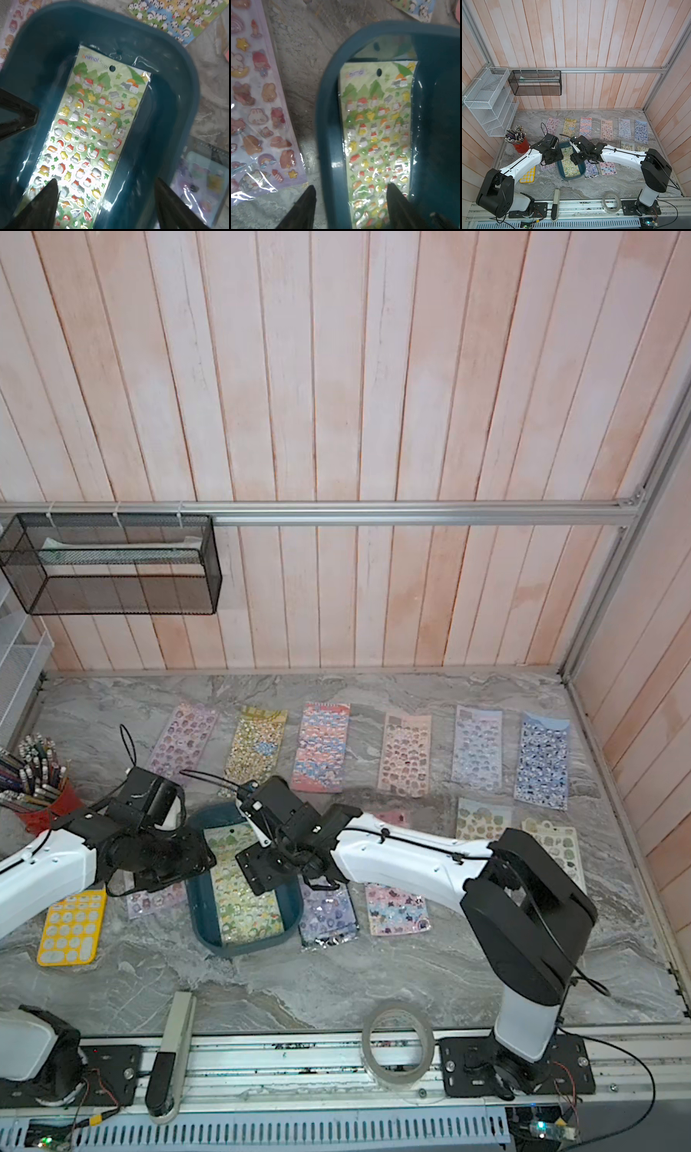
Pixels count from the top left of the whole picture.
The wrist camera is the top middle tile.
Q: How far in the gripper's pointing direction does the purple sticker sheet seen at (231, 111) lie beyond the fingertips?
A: 3.6cm.
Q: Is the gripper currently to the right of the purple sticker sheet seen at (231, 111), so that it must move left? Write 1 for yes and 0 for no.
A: 1
